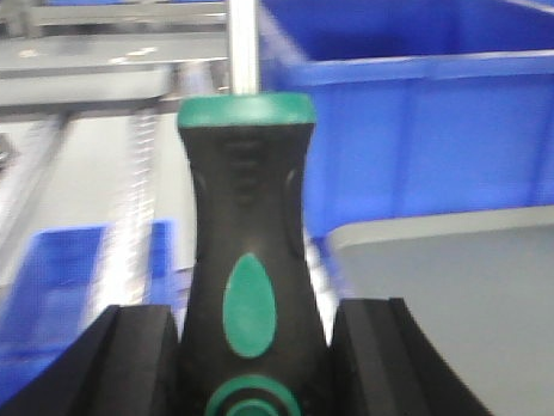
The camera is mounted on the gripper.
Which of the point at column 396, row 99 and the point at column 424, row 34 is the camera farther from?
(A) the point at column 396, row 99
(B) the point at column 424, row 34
(B)
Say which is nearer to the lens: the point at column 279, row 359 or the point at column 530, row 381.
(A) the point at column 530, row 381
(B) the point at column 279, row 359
(B)
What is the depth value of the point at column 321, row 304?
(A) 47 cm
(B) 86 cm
(A)
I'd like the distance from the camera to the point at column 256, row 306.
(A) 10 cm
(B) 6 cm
(A)
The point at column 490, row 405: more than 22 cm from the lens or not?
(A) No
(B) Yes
(B)
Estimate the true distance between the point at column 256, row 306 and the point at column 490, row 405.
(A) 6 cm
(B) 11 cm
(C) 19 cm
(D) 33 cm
(D)
